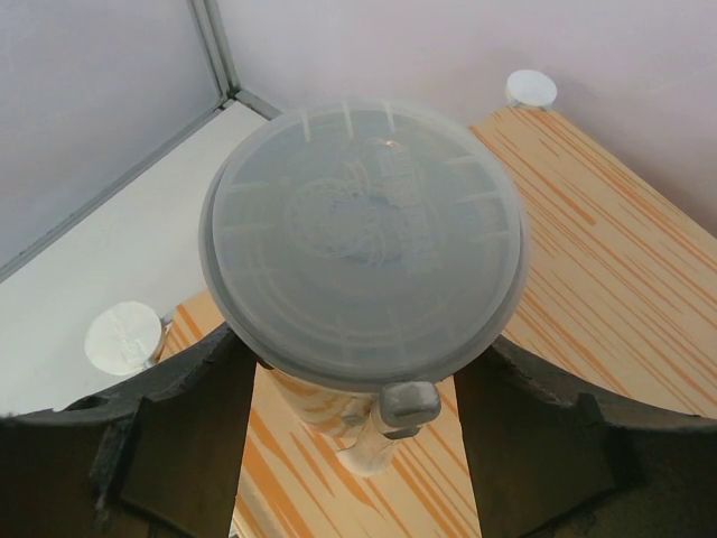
[request] How far away does point (464, 175) sit from the point where this was shot? Roughly is fine.
[reply] About 9 cm
[request] Camera-to-point (202, 76) range? Roughly is fine.
[reply] About 72 cm
[request] the white-lidded can at pixel (364, 241) vs point (188, 212), which is further away
[reply] Point (188, 212)
[request] Identify the one closer to the camera: point (463, 179) or point (605, 362).
[reply] Point (463, 179)
[request] Checking: how far is point (420, 224) from my camera right now? Roughly is fine.
[reply] About 9 cm
[request] At what distance from the camera does point (166, 402) appear? Roughly is fine.
[reply] About 7 cm
